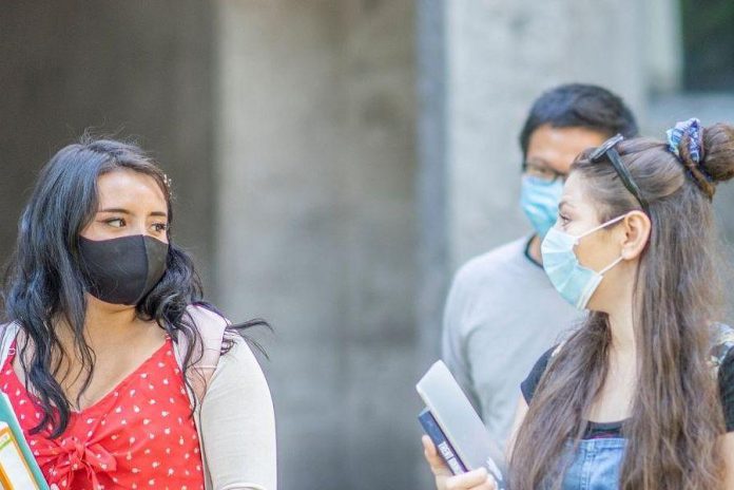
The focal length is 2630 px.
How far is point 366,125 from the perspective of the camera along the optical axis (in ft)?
52.3

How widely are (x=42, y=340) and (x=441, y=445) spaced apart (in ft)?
3.32

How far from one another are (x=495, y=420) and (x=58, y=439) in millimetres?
2558

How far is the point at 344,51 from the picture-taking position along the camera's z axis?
15781 millimetres

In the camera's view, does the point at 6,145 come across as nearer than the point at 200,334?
No

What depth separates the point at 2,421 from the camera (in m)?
5.58

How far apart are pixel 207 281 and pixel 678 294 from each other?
29.2ft

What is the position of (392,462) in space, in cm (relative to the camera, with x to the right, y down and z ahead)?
(16, 134, 1627)

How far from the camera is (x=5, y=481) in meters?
5.49

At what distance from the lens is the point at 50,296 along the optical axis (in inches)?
257

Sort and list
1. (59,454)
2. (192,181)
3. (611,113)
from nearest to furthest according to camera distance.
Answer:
(59,454) → (611,113) → (192,181)

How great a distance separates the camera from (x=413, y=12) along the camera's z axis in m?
15.9

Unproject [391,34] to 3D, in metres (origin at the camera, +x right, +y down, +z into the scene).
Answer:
(0.15, -1.27, 15.89)

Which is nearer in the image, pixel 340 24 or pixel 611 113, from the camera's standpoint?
pixel 611 113

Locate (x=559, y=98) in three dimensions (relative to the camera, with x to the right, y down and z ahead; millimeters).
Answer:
(650, -493, 8891)

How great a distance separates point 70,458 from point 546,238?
1.45 meters

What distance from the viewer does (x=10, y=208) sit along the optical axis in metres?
16.0

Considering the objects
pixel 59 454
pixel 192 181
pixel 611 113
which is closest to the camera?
pixel 59 454

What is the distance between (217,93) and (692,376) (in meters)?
8.82

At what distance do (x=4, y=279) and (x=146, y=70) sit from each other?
8.42 m

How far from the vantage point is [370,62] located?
52.1 ft

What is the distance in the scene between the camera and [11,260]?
681 centimetres

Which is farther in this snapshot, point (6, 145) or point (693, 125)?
point (6, 145)
